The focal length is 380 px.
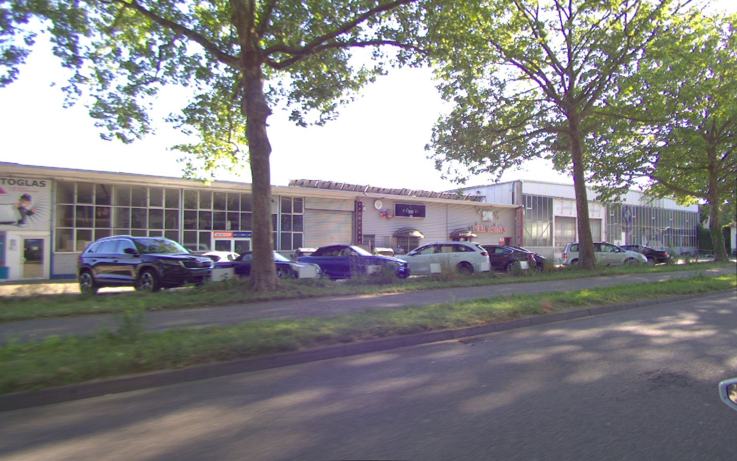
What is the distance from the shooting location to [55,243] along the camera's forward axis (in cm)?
1883

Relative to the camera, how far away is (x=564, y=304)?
26.4 feet

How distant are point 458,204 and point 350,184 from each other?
10058 millimetres

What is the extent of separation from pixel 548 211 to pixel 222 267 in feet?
121

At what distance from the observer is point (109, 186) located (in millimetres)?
19986

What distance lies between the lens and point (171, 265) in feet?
32.2

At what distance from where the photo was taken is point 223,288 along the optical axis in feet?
27.3

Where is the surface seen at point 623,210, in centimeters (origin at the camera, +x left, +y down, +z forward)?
(-3125, -275, 4675)

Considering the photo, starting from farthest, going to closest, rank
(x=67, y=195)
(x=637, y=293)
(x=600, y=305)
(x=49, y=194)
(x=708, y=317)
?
1. (x=67, y=195)
2. (x=49, y=194)
3. (x=637, y=293)
4. (x=600, y=305)
5. (x=708, y=317)

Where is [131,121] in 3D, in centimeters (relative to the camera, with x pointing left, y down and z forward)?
(863, -385, 1359)

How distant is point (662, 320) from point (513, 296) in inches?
100

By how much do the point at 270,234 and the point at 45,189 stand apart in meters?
16.5

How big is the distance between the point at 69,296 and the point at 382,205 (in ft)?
74.1

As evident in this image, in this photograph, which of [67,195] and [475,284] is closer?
[475,284]

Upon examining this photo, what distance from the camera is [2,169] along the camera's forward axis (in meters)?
17.8

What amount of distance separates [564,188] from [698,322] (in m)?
37.1

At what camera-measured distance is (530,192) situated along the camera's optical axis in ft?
123

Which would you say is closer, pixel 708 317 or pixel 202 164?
pixel 708 317

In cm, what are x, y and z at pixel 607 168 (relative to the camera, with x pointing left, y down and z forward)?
(-1487, -392, 2378)

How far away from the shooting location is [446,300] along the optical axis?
7.54 meters

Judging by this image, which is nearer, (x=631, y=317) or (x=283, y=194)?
(x=631, y=317)

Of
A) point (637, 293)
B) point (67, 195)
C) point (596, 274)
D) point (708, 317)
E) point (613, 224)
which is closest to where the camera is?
point (708, 317)

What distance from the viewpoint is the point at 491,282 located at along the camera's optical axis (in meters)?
10.9
